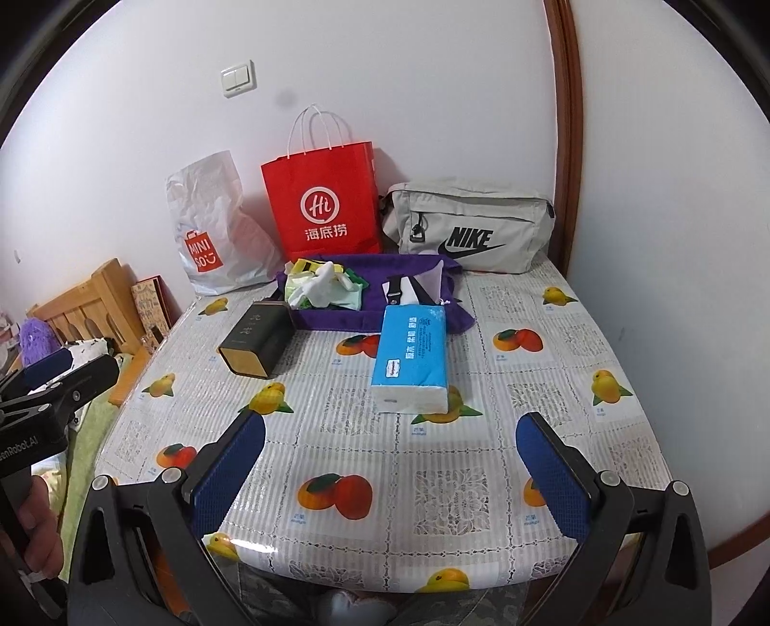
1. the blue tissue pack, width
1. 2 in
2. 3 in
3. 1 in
2
